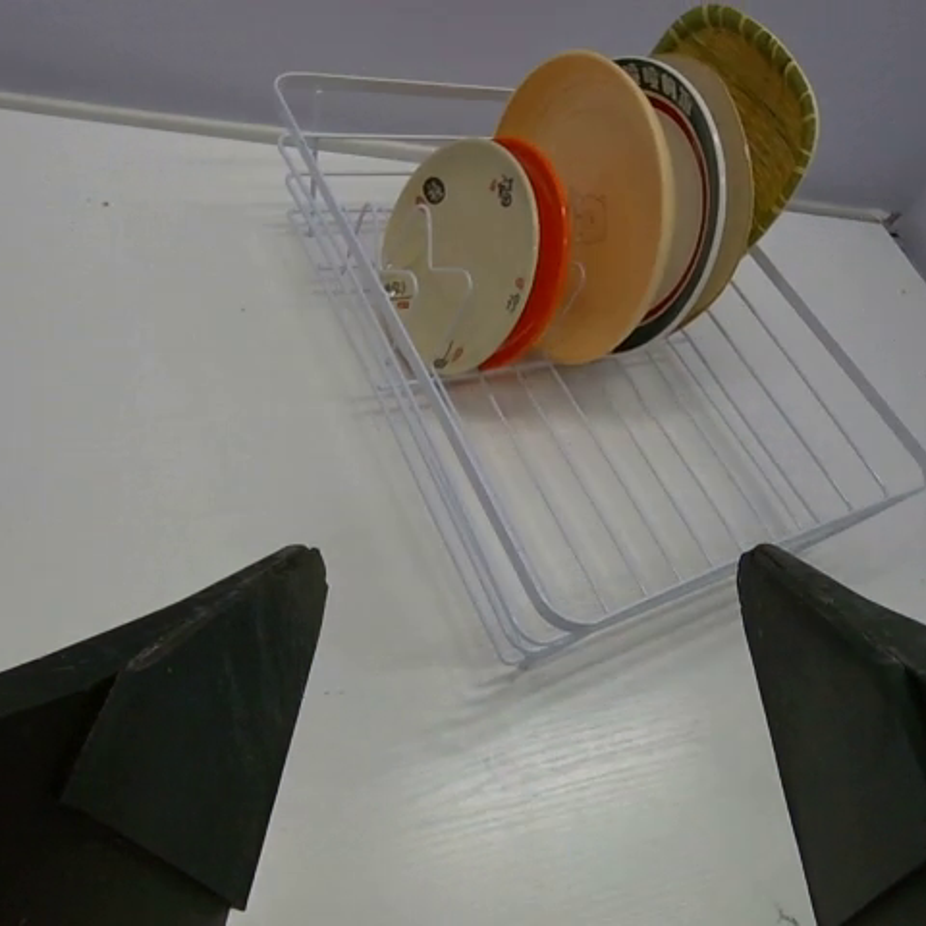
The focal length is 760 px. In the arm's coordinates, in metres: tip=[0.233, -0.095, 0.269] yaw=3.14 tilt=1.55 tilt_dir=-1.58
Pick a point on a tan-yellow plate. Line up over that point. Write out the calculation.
Tan-yellow plate: at (699, 76)
Spot straight below the gripper: (355, 840)
Gap right in the image ≈ 0.121 m
Gap up in the image ≈ 0.409 m
Image right, in the arm's axes = (cos(yaw), sin(yaw)) = (cos(3.14), sin(3.14)) = (-1.000, 0.002)
Image up, in the arm's axes = (-sin(yaw), cos(yaw)) = (-0.002, -1.000)
Move = gap right × image right + gap up × image up = 0.121 × (-1.000, 0.002) + 0.409 × (-0.002, -1.000) = (-0.122, -0.409) m
Goal = tip + move = (0.233, -0.095) + (-0.122, -0.409) = (0.111, -0.504) m
Distance to move = √((-0.122)² + (-0.409)²) = 0.427 m
Lined up before moving (within 0.02 m)? 0.427 ≥ 0.02, so no
